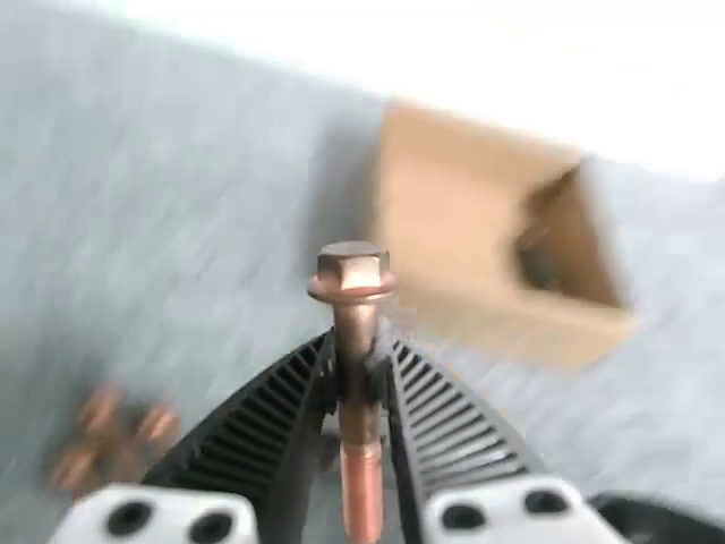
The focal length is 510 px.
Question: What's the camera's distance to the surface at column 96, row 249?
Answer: 27.2 centimetres

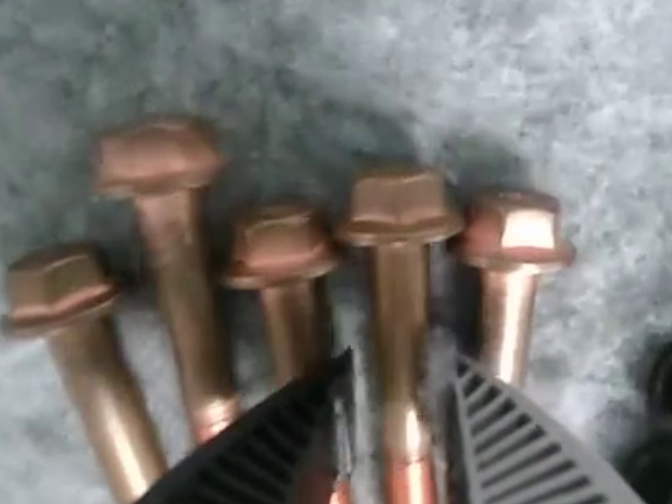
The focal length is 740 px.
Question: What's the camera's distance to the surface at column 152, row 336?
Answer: 12.5 centimetres

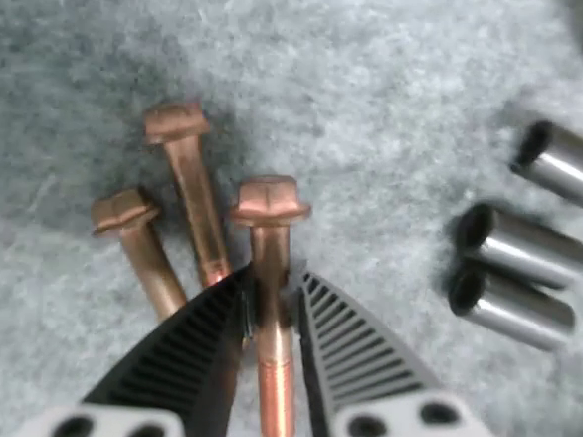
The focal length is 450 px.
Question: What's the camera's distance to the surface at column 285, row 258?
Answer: 11.9 centimetres

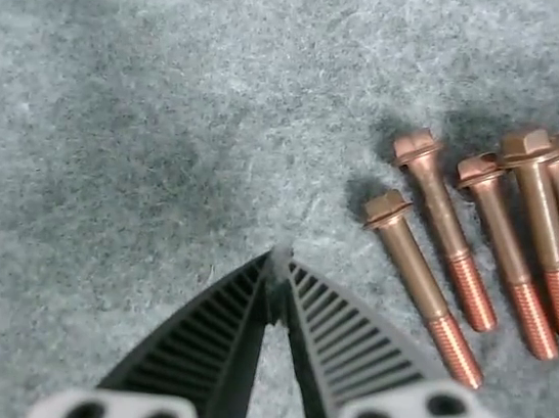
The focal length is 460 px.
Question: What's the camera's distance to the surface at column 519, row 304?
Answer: 16.1 centimetres

